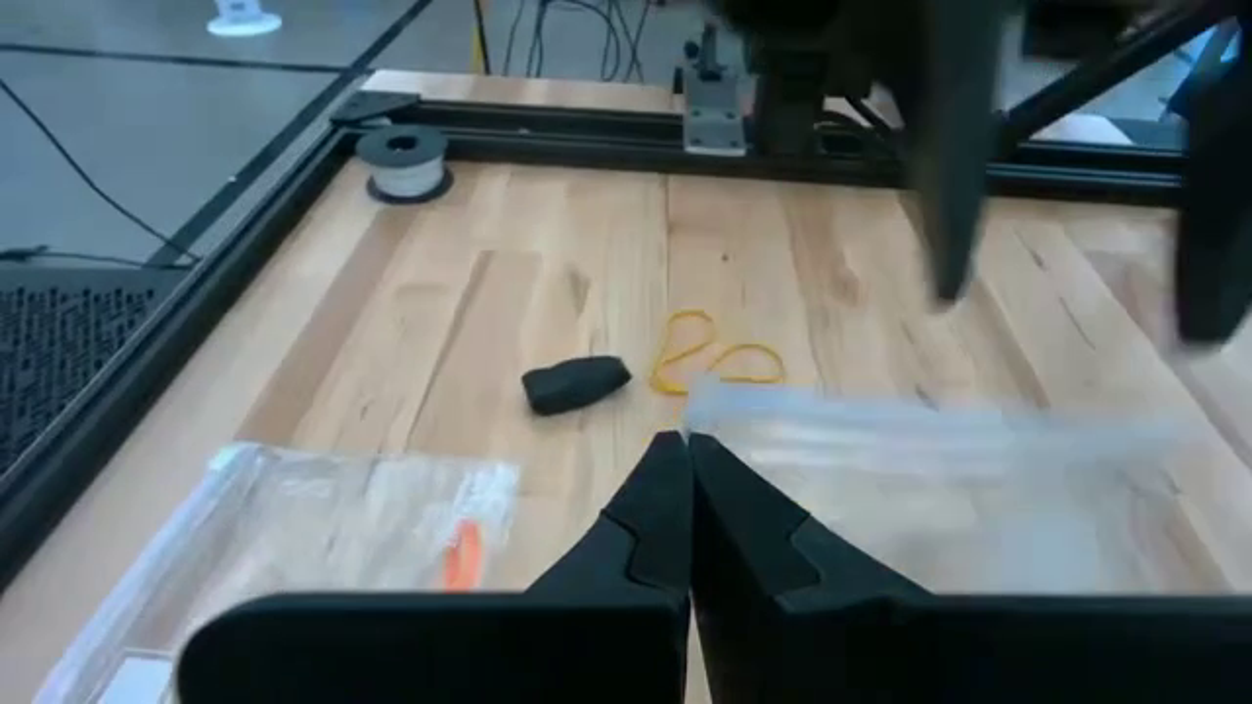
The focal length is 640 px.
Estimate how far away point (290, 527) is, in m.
0.287
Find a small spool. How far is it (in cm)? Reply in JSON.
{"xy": [402, 149], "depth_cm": 50.0}
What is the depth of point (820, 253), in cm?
45.9
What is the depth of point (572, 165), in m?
0.531
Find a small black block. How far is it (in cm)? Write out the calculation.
Location: (576, 382)
Edges: (526, 397), (626, 369)
Span in the image = sqrt((626 - 526)^2 + (397 - 369)^2) = 104 px
True span ≈ 5.6 cm
Depth = focal length * true span / span in the image = 640 * 5.6 / 104 = 34.5 cm
